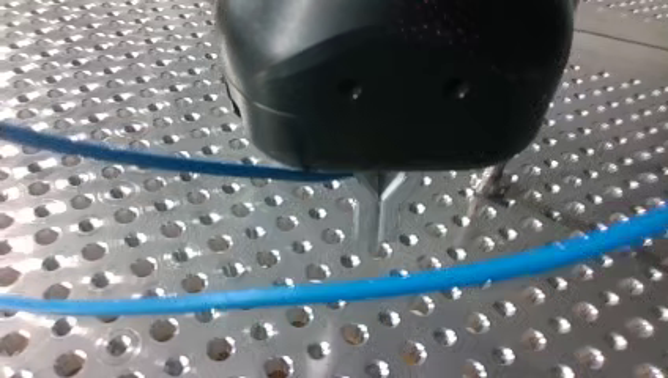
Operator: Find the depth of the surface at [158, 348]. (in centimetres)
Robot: 15.2 centimetres.
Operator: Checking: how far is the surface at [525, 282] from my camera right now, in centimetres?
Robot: 18.8 centimetres.
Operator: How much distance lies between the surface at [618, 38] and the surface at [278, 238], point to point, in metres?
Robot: 0.336 metres.
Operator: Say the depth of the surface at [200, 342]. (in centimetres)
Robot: 15.5 centimetres.
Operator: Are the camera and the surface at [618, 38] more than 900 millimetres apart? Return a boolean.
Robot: False
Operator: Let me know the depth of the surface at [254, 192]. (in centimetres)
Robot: 20.9 centimetres.
